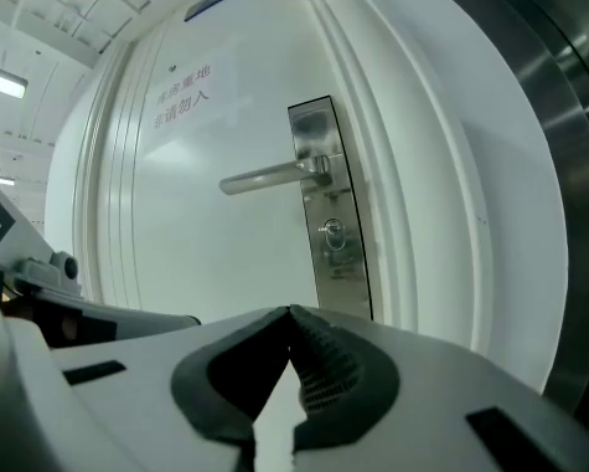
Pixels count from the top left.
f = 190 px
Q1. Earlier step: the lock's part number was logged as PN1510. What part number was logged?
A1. The logged part number was PN1510.

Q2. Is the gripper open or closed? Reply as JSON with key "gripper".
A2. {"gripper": "closed"}

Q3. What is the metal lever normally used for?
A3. Opening the door

Q4. In this picture, how far from the camera is the white door seen at <203, 263>?
A4. About 11.8 inches

Q5. Is the lever handle seen at <273, 178> further back in the scene than the steel lock plate seen at <331, 208>? Reply YES or NO.
A5. NO

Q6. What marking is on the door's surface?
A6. Red Chinese characters

